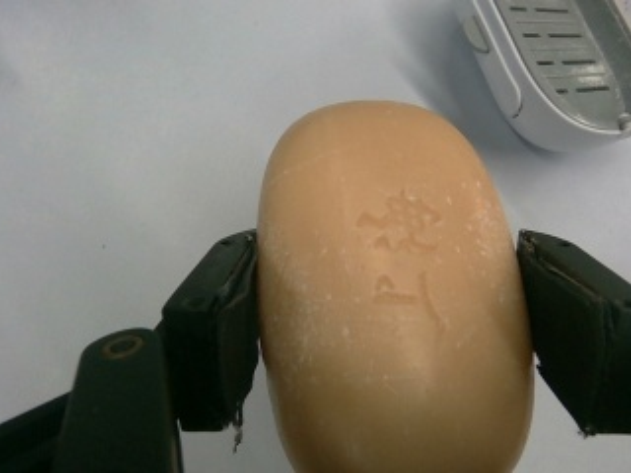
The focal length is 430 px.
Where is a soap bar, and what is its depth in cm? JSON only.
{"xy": [393, 322], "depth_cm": 7.3}
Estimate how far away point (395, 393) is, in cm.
6.9
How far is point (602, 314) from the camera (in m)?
0.069
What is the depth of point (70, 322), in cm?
18.8
